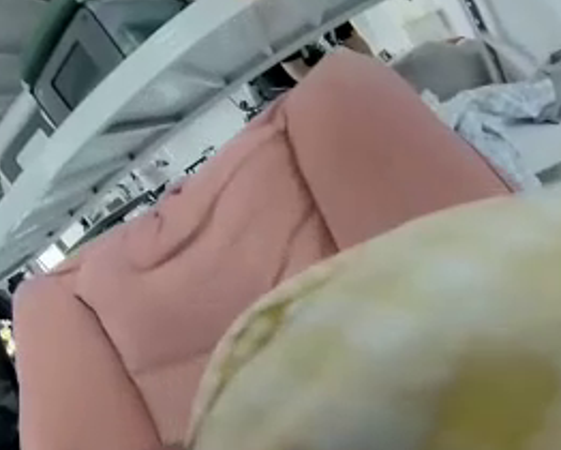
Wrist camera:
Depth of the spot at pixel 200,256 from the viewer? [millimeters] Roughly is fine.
386
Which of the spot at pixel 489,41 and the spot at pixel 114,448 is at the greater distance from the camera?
spot at pixel 489,41
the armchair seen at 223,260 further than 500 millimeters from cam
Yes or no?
No
